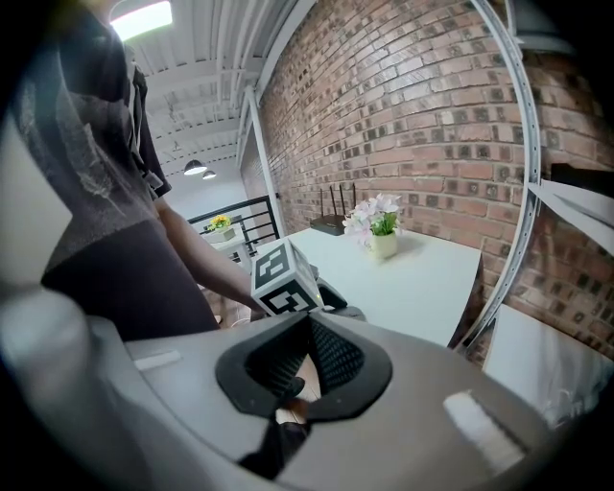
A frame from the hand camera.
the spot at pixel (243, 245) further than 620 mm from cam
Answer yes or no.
Yes.
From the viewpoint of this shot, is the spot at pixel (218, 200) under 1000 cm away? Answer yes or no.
Yes.
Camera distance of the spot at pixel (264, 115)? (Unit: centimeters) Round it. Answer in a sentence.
The spot at pixel (264, 115) has a depth from the camera of 157 cm.
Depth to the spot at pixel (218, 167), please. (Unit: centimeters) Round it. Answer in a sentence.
Seen from the camera, the spot at pixel (218, 167) lies at a depth of 440 cm.
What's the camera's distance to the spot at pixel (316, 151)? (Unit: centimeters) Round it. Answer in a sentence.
Looking through the camera, the spot at pixel (316, 151) is about 98 cm away.
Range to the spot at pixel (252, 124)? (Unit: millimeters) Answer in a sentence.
The depth of the spot at pixel (252, 124) is 2083 mm.
